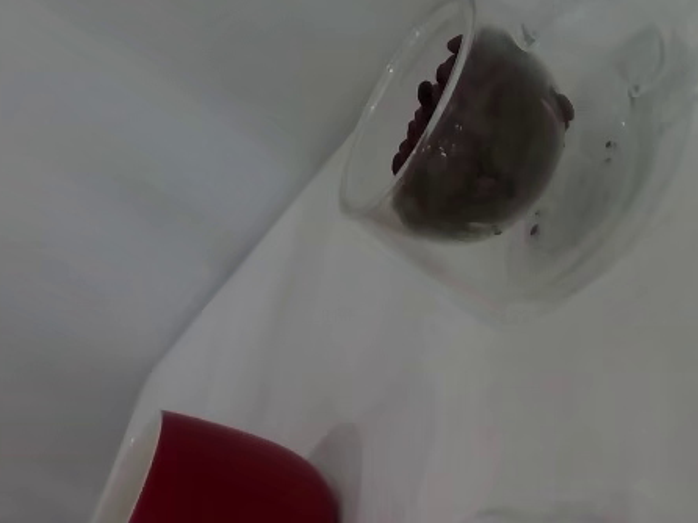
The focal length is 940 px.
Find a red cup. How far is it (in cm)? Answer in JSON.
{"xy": [193, 468], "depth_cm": 35.1}
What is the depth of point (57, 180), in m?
0.798
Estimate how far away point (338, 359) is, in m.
0.470
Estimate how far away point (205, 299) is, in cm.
87.4
